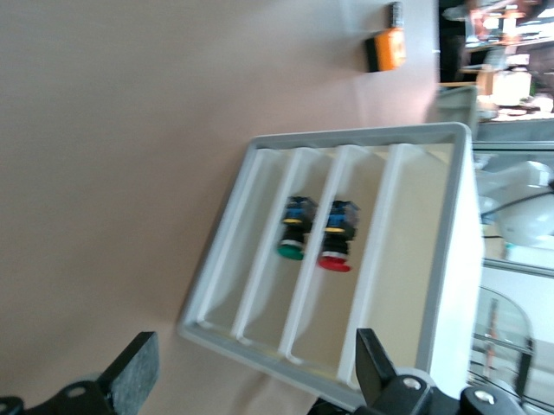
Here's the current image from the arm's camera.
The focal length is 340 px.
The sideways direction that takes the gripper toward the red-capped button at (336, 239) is right.
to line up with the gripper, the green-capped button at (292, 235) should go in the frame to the left.
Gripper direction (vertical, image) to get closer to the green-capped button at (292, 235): up.
